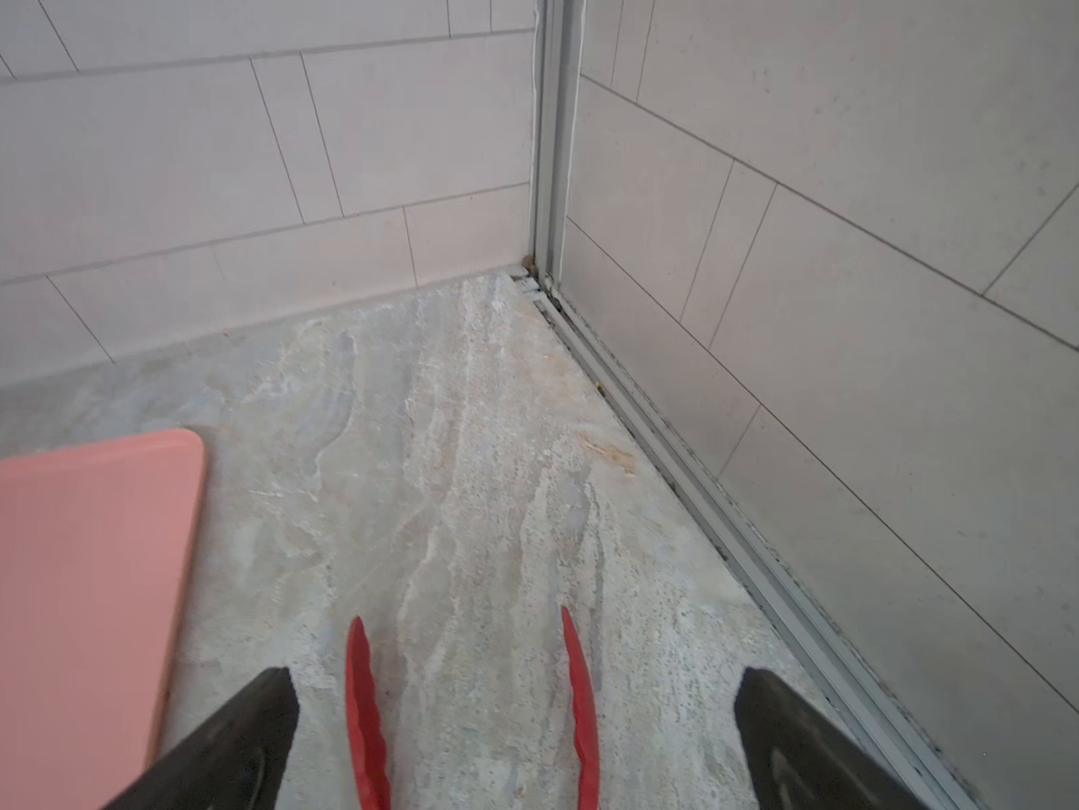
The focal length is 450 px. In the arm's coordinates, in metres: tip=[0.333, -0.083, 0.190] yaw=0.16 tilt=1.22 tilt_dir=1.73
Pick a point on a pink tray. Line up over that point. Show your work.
Pink tray: at (38, 549)
Spot straight below the gripper: (520, 807)
Gap right in the picture ~ -0.318 m
Gap up in the picture ~ 0.122 m
Picture right, in the arm's axes = (cos(yaw), sin(yaw)) = (cos(0.16), sin(0.16)) = (0.987, 0.159)
Picture up, in the arm's axes = (-sin(yaw), cos(yaw)) = (-0.159, 0.987)
Move = gap right * picture right + gap up * picture up = -0.318 * (0.987, 0.159) + 0.122 * (-0.159, 0.987) = (-0.333, 0.070) m
Target = tip + move = (0.333, -0.083) + (-0.333, 0.070) = (0.000, -0.013) m
Length of the move = sqrt((-0.333)**2 + 0.070**2) = 0.340 m
Lined up before the move (within 0.02 m)? 0.340 >= 0.02, so no
